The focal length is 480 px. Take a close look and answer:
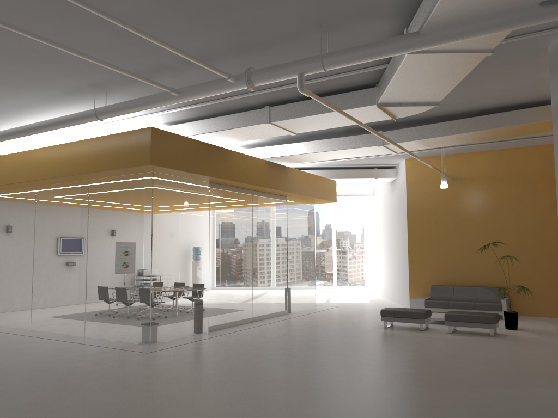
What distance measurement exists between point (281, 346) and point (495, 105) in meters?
6.10

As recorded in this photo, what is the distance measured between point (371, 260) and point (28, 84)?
15.6 metres

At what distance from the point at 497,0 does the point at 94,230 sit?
8403 mm

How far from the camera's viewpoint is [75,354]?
825cm

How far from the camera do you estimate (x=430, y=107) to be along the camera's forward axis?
8039 mm

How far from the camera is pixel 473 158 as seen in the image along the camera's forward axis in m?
13.6

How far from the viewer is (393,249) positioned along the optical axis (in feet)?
53.6

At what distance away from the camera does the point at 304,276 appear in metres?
14.4

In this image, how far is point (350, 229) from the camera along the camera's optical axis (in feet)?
73.9

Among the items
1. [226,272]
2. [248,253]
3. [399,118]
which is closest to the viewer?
[399,118]

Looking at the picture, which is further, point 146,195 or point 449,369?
point 146,195

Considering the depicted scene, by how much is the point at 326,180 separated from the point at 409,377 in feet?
29.0

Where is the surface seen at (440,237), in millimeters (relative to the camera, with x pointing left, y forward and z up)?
(-4646, 13943, -810)

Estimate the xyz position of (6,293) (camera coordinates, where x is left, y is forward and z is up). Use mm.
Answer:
(6515, 11543, -2011)

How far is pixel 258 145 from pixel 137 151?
437 cm

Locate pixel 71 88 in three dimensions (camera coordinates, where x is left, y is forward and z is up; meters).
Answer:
(3.51, 8.18, 2.03)

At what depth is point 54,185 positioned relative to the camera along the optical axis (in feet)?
35.7

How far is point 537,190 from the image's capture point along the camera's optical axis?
12743 millimetres

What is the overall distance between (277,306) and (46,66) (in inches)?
323

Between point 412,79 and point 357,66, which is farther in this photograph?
point 357,66

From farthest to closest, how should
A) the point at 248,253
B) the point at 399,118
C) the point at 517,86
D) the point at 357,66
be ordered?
the point at 248,253 > the point at 399,118 > the point at 517,86 > the point at 357,66

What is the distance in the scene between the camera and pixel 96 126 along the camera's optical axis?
413 inches
